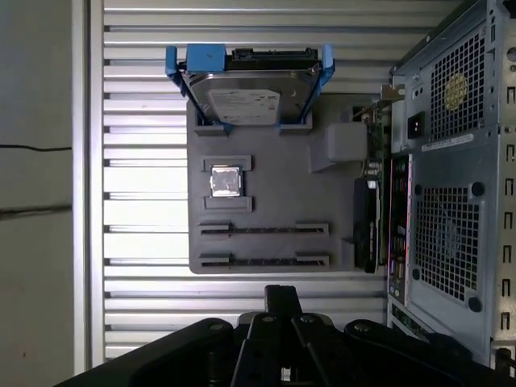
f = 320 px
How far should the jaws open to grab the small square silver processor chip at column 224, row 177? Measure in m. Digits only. 0.035
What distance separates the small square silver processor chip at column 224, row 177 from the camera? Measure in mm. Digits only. 357
